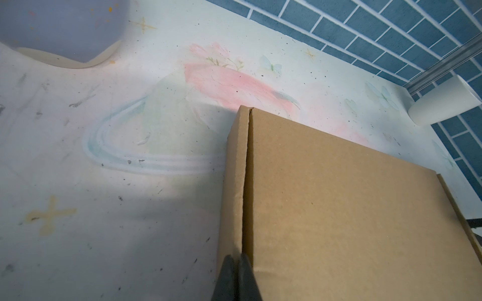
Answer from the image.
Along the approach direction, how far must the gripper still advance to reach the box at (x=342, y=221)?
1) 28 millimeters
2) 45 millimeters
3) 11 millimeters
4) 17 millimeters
1
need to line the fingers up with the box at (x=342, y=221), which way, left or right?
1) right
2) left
1
